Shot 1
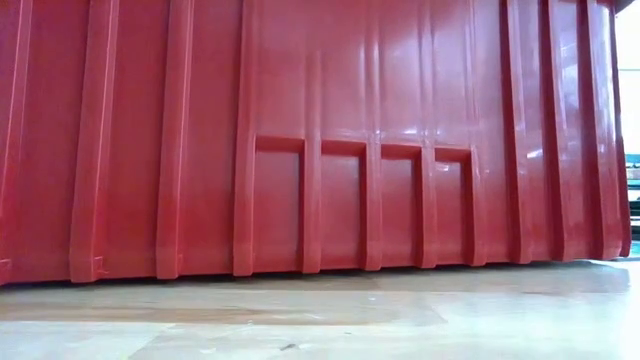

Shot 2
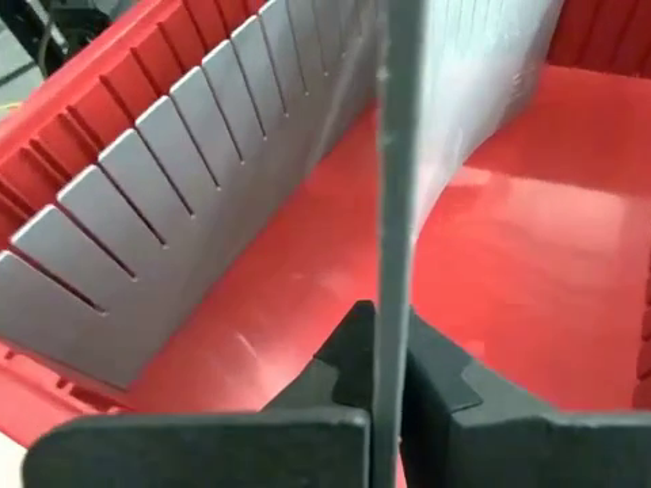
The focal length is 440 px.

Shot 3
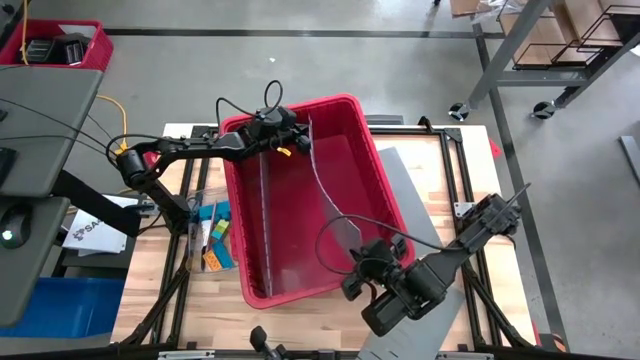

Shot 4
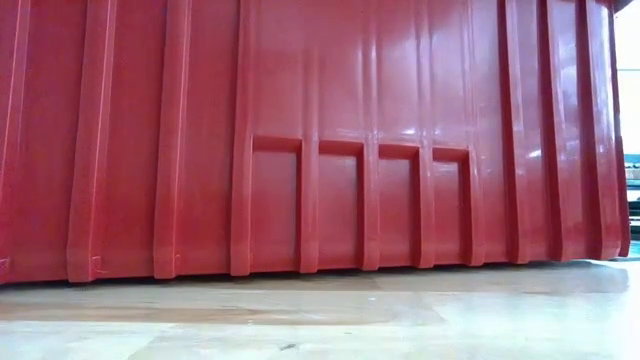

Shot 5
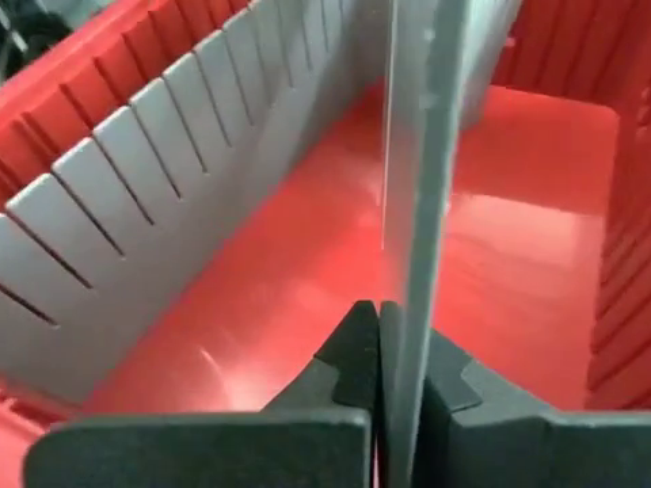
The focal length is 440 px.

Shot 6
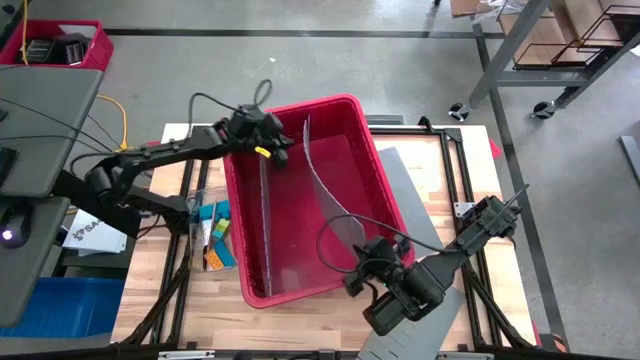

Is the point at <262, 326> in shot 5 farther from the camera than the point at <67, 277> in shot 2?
yes
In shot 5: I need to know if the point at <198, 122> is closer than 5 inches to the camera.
no
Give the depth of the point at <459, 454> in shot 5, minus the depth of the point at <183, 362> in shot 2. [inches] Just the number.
-9.4
